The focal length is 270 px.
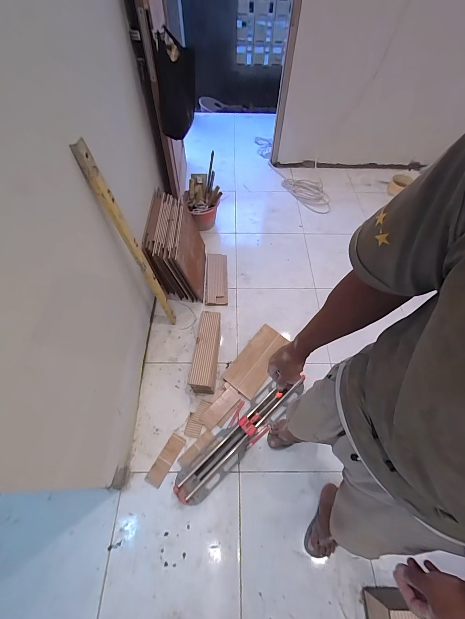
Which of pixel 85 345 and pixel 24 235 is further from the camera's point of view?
pixel 85 345

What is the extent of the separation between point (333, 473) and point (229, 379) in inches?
24.10

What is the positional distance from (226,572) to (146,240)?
57.41 inches

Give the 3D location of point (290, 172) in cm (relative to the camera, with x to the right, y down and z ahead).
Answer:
(50.9, -121.4, 238.5)

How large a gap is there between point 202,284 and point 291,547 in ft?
4.166

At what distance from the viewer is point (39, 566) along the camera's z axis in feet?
3.386

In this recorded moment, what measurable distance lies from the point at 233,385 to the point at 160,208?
1.054 metres

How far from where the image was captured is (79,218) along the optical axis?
0.873 metres

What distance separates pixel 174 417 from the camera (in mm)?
1304

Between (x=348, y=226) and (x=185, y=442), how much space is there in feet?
5.983

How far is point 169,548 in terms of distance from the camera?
41.04 inches

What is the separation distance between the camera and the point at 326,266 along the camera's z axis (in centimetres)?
181.6

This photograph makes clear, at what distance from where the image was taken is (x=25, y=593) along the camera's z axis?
99.1 cm

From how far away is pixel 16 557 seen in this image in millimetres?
1049

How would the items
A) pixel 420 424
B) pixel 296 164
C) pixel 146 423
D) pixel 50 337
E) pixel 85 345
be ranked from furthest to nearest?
1. pixel 296 164
2. pixel 146 423
3. pixel 85 345
4. pixel 50 337
5. pixel 420 424

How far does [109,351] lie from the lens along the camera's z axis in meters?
1.215

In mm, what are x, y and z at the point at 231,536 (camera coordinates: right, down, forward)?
(-4, 909, 1080)

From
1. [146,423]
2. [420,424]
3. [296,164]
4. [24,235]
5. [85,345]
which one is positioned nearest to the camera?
[420,424]

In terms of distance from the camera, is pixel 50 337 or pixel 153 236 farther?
pixel 153 236

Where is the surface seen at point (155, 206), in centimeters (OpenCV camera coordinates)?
(-43.3, -58.0, 152.0)

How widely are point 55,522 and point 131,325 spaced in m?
0.847

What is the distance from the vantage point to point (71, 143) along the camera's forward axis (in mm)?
742

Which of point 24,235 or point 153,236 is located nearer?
point 24,235
